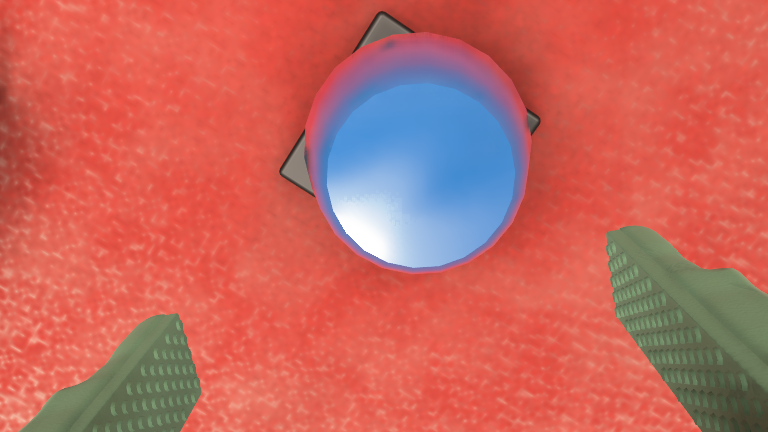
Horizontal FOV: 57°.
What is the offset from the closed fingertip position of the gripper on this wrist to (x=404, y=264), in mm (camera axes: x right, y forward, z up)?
(4, 64, 9)

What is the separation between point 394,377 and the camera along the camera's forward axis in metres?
0.364

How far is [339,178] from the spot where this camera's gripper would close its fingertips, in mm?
71

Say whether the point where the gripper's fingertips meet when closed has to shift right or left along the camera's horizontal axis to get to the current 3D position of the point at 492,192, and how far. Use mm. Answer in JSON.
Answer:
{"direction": "right", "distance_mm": 34}

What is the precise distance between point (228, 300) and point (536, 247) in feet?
0.509

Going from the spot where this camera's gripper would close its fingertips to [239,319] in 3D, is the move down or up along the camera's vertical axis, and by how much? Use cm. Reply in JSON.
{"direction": "down", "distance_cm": 2.7}

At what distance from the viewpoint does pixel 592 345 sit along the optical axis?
0.356m

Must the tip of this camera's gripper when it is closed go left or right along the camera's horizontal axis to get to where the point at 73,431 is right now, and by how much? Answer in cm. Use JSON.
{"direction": "left", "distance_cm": 6.0}

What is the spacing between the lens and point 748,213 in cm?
33.7

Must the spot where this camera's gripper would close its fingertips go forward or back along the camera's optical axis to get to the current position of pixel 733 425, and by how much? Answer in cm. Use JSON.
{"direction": "back", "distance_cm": 7.3}

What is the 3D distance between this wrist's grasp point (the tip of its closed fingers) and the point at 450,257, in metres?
0.067

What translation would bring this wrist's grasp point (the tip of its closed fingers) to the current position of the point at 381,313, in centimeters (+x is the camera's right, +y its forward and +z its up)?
(-0.4, 17.1, -2.3)

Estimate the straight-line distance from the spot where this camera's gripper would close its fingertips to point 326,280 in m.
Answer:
0.171

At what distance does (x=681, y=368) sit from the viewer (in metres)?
0.135

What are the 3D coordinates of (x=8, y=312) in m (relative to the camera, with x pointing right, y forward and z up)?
(-0.191, 0.360, -0.049)

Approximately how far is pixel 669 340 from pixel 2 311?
0.335 metres

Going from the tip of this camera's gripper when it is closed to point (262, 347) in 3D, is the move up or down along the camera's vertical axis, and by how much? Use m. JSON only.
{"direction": "down", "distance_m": 0.042}

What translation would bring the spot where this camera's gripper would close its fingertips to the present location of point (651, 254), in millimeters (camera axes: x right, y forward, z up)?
(55, -30, 17)

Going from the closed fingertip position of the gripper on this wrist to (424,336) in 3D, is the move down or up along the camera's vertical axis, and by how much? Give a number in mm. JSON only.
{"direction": "down", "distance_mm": 35}

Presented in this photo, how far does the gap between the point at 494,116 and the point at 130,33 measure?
0.602 ft
